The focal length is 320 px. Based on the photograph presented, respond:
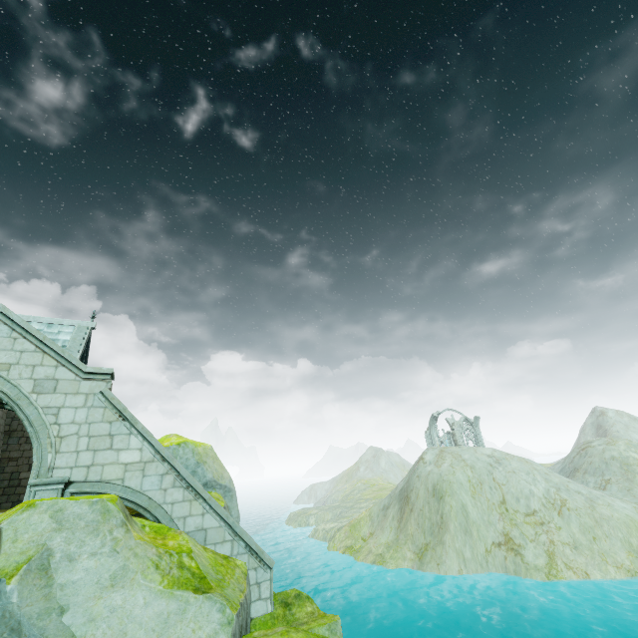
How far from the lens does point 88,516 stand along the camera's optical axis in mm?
6547

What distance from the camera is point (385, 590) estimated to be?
961 inches

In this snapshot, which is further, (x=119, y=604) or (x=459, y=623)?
(x=459, y=623)

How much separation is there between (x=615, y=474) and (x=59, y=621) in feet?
130

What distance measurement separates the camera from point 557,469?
34.2 metres

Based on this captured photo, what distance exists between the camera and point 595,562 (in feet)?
69.7

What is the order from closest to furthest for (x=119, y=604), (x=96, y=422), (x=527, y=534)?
1. (x=119, y=604)
2. (x=96, y=422)
3. (x=527, y=534)

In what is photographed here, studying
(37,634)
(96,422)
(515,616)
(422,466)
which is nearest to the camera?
(37,634)

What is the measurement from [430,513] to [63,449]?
93.1ft

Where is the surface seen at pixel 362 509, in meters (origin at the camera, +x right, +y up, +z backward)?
(6.13, -26.97, -45.06)

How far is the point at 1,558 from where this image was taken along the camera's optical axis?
5570 millimetres

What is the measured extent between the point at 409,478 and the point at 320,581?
41.1 ft

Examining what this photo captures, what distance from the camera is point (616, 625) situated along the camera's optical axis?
17.9m

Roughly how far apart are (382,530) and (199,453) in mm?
26030

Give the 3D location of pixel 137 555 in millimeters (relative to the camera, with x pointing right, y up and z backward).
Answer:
(-3714, -4833, -6512)

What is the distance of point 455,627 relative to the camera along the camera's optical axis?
20.8m

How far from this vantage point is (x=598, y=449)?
31141 millimetres

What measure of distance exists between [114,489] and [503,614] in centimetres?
2670

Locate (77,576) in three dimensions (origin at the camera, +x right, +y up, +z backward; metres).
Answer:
(-4.46, -4.75, -5.88)

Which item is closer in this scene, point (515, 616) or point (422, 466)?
point (515, 616)

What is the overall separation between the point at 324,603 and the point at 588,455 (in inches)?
1125

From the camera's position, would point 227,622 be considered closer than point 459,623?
Yes

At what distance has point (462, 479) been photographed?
27.5 metres
